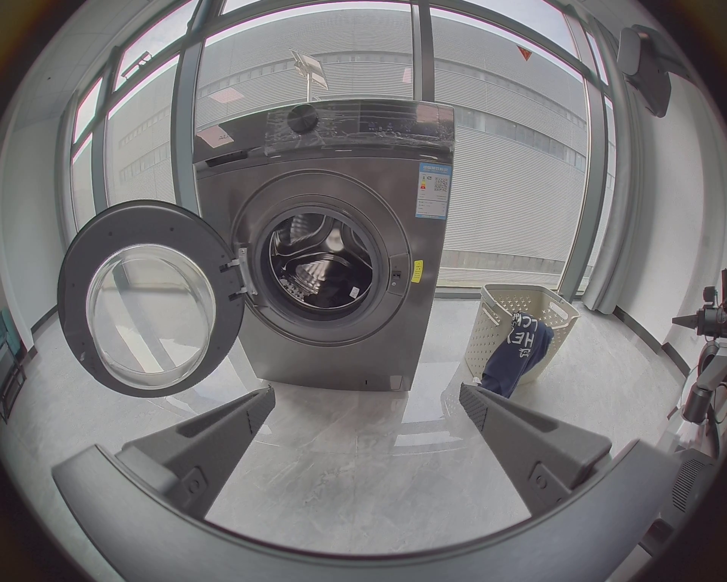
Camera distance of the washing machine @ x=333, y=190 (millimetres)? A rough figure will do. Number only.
374
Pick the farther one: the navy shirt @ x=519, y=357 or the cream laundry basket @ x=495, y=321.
cream laundry basket
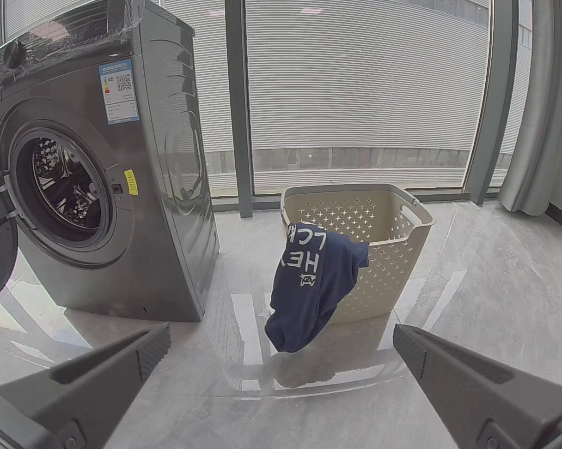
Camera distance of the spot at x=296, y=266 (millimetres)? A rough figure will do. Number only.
501
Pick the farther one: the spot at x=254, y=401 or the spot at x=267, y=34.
spot at x=267, y=34
